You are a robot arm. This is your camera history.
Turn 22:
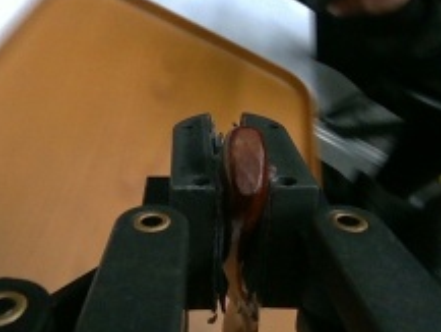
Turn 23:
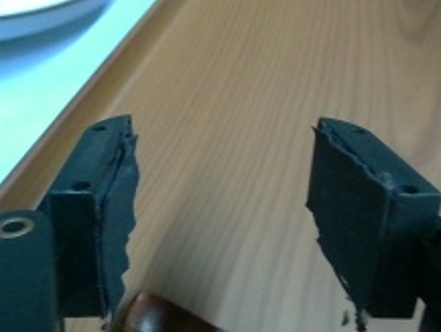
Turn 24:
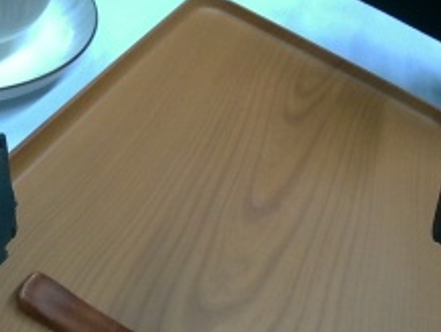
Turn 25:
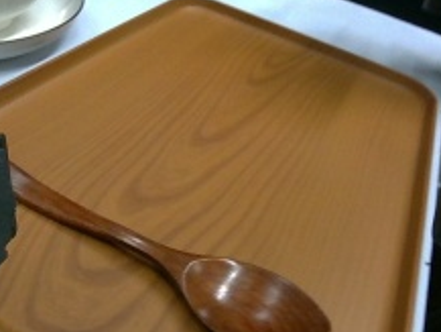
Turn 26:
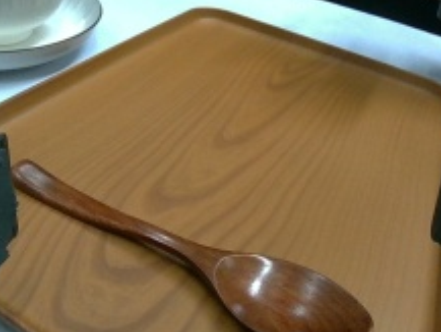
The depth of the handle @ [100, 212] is 213 millimetres.
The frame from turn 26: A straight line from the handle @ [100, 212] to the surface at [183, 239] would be 43 millimetres long.
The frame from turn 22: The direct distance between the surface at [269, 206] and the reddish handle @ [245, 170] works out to 9 millimetres.
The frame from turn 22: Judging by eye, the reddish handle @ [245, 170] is 85 millimetres from the camera.
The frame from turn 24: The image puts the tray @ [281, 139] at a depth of 310 millimetres.
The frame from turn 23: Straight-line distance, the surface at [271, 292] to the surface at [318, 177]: 50 millimetres.
